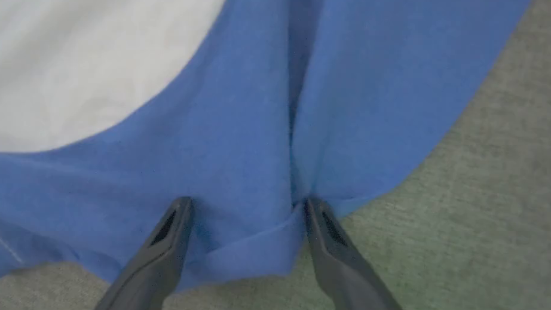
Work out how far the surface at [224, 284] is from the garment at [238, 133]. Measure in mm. 53 millimeters
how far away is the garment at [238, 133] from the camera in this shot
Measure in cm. 9.7 centimeters
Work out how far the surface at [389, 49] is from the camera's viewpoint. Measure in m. 0.096 meters
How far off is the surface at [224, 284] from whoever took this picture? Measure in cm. 10.1 centimeters
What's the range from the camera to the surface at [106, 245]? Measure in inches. 3.9 inches
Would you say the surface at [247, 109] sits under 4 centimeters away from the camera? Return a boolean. false
